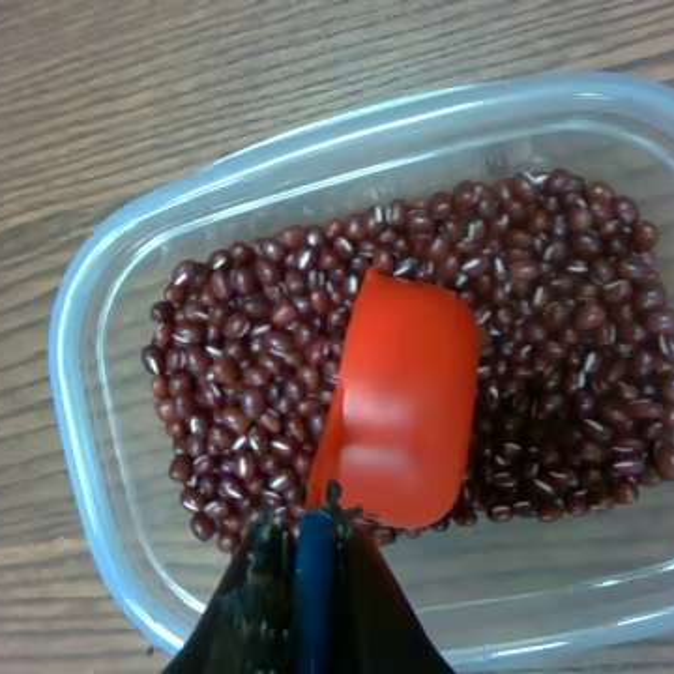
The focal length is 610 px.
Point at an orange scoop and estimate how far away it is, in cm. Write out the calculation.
Pixel: (401, 410)
Opposite edges: (338, 388), (470, 421)
Size in pixels = sqrt((470 - 338)^2 + (421 - 388)^2) = 136 px
Real size: about 3.1 cm
Distance from the camera = focal length * real size / size in pixels = 610 * 3.1 / 136 = 13.9 cm
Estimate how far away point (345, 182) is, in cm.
14.1
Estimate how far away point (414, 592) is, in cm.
20.1
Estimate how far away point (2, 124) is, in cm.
22.5
